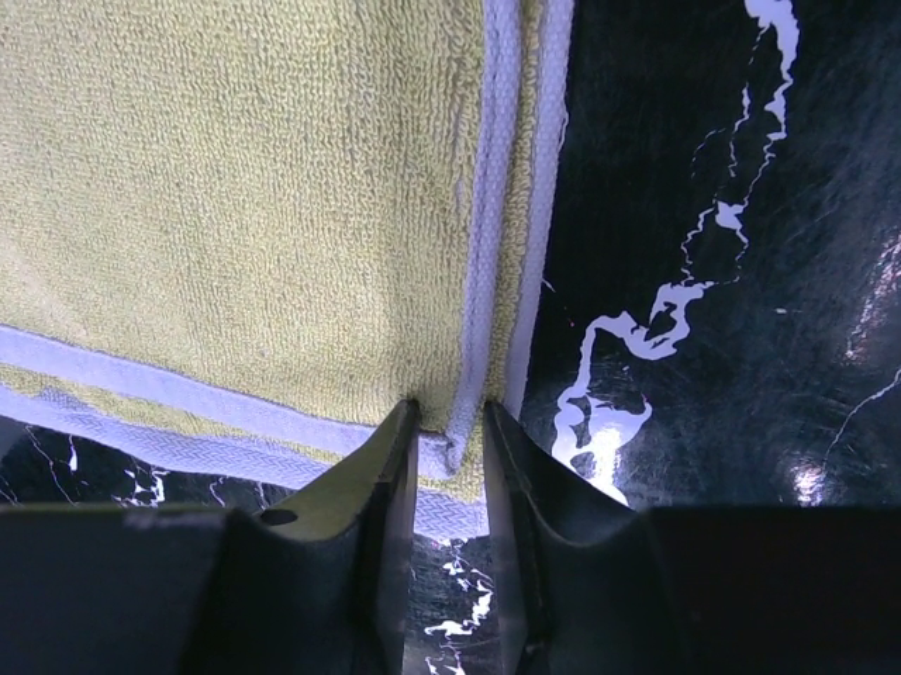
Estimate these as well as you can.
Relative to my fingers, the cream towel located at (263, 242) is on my left.
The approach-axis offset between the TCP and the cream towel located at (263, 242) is 1.0 inches.
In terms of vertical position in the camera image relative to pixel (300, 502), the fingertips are further up.
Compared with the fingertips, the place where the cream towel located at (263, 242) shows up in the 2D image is higher.
